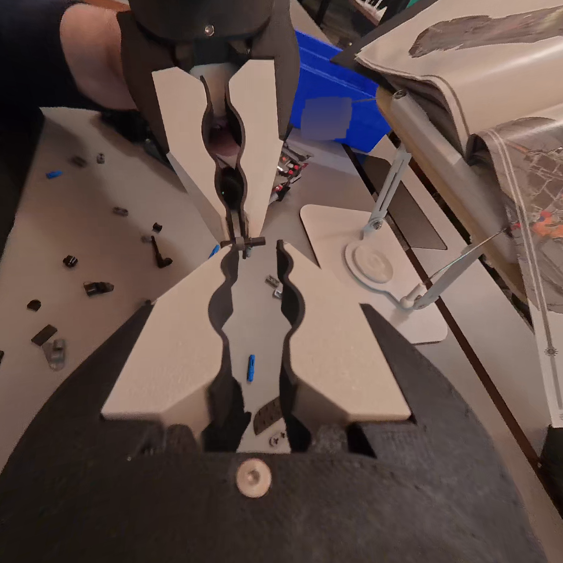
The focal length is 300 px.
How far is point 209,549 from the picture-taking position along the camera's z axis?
4.2cm

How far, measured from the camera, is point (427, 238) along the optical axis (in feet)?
1.770

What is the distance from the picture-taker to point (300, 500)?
0.158 ft

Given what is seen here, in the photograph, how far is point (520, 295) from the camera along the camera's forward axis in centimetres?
22.9

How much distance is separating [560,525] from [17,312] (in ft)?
1.748

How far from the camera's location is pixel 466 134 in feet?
0.847

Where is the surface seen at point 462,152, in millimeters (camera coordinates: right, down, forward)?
(153, -112, 266)

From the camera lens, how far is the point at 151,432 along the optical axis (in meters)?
0.059

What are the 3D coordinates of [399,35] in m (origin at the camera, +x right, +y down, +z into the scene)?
(0.144, -0.307, 0.372)

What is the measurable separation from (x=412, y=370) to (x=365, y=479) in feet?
0.109

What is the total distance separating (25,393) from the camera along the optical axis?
7.63 inches

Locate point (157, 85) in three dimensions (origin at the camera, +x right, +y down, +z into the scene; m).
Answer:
(-0.064, -0.100, 0.142)

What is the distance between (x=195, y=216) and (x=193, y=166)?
0.692 ft

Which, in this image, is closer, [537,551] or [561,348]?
[537,551]

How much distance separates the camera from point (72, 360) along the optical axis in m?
0.216

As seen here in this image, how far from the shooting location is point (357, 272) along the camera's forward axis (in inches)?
15.71

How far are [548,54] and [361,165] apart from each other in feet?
1.197

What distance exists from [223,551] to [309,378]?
0.037 metres

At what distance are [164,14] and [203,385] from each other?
0.574 feet
